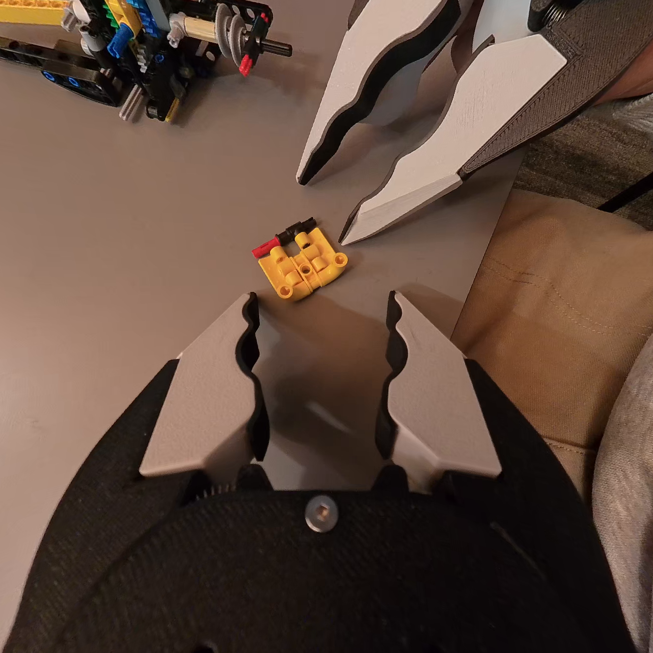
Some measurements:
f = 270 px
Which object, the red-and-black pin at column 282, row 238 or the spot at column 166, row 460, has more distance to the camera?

It would be the red-and-black pin at column 282, row 238.

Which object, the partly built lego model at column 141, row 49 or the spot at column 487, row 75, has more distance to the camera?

It would be the partly built lego model at column 141, row 49.

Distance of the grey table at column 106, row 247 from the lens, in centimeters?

Roughly 15.7cm.

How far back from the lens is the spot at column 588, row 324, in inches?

That's 6.5in.

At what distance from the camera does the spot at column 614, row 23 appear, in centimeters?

Estimated at 8.1cm.

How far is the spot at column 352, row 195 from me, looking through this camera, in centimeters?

Maybe 16.5cm.

